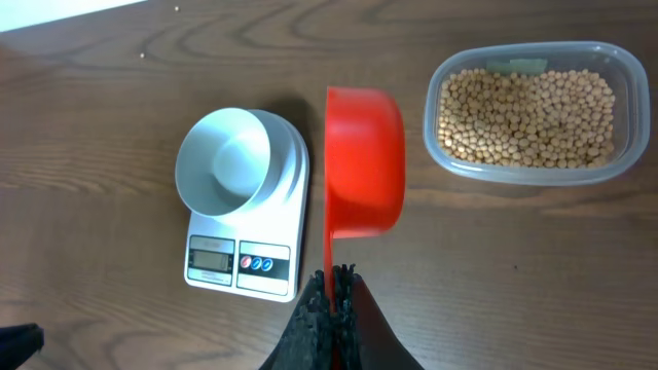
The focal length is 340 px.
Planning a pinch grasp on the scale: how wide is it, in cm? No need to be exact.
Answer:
roughly 13 cm
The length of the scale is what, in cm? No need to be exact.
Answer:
roughly 21 cm
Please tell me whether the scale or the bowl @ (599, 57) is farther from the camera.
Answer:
the scale
